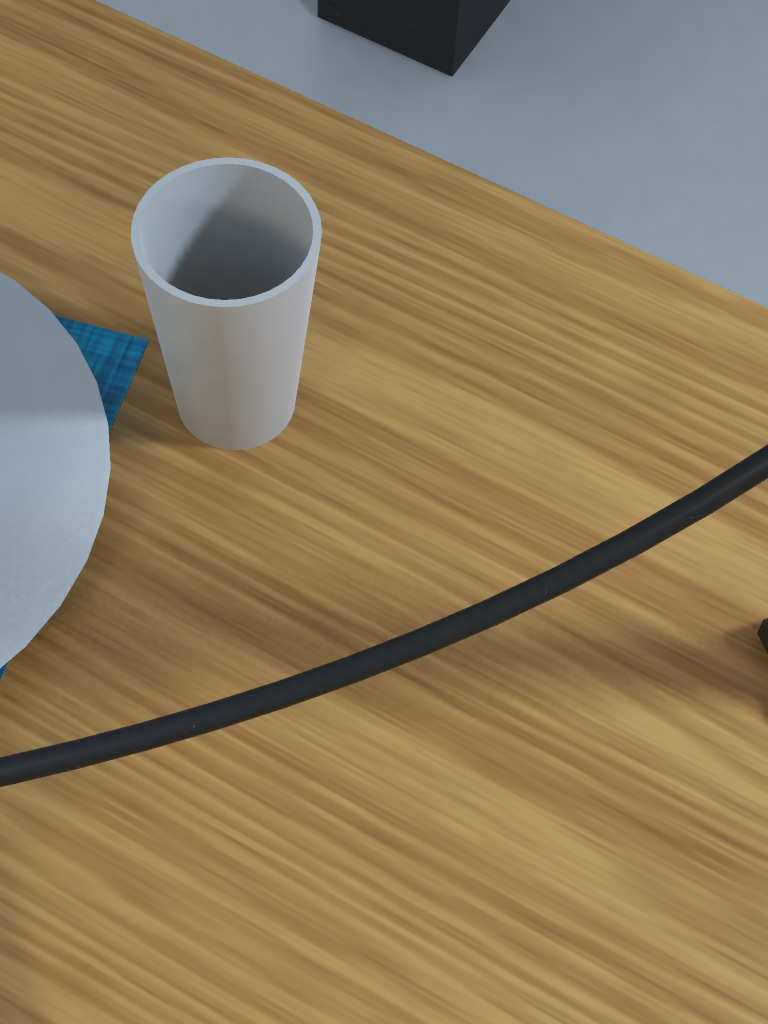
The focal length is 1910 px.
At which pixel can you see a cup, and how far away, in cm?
[229, 256], 71.5 cm

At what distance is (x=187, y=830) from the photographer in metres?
0.66

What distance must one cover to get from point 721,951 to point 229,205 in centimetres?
31.4

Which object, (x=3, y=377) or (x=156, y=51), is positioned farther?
(x=156, y=51)

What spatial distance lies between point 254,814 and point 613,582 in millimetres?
161

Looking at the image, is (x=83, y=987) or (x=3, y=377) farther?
(x=3, y=377)

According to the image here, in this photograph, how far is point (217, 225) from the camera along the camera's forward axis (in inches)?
27.60

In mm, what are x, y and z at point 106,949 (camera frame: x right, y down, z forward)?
(-93, 146, 638)

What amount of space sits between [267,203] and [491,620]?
0.23 m

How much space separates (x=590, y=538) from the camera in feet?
2.38

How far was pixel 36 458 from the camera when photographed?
722 millimetres

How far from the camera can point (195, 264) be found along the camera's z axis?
71.2cm

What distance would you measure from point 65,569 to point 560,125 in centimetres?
126.0

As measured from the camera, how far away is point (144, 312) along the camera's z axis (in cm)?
77.2

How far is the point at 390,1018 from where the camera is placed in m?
0.63

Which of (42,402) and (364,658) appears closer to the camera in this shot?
(364,658)

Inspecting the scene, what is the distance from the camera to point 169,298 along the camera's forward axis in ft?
2.14

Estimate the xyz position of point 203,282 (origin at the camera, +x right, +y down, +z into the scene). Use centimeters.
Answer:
(-6.8, -8.7, 72.2)
